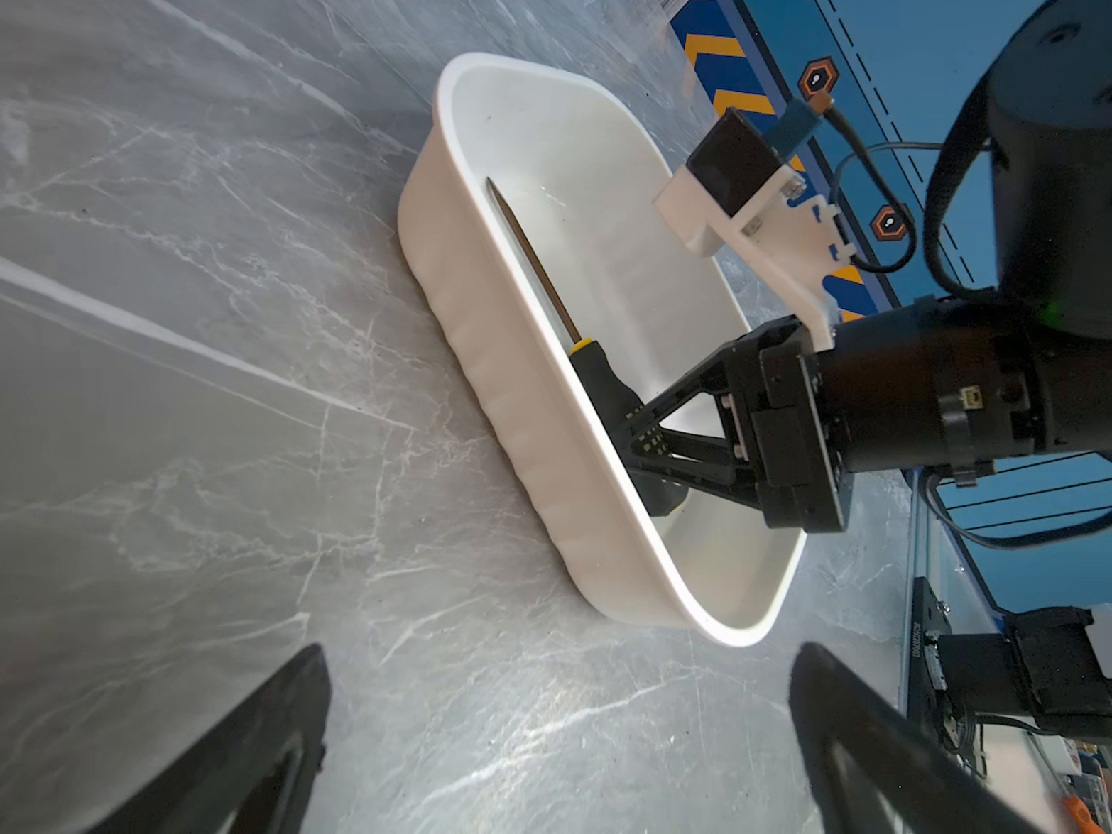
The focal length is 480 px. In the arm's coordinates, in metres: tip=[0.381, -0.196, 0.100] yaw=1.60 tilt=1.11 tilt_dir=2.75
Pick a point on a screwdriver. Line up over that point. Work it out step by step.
Screwdriver: pixel (588, 359)
Spot straight below the gripper: (389, 679)
Gap right in the image ~ 0.072 m
Gap up in the image ~ 0.134 m
Image right, in the arm's axes = (cos(yaw), sin(yaw)) = (cos(1.60), sin(1.60)) = (-0.029, 1.000)
Image up, in the arm's axes = (-sin(yaw), cos(yaw)) = (-1.000, -0.029)
Move = gap right * image right + gap up * image up = 0.072 * (-0.029, 1.000) + 0.134 * (-1.000, -0.029) = (-0.136, 0.068) m
Target = tip + move = (0.381, -0.196) + (-0.136, 0.068) = (0.245, -0.128) m
Length of the move = sqrt((-0.136)**2 + 0.068**2) = 0.152 m
Lined up before moving (within 0.02 m)? 0.152 >= 0.02, so no
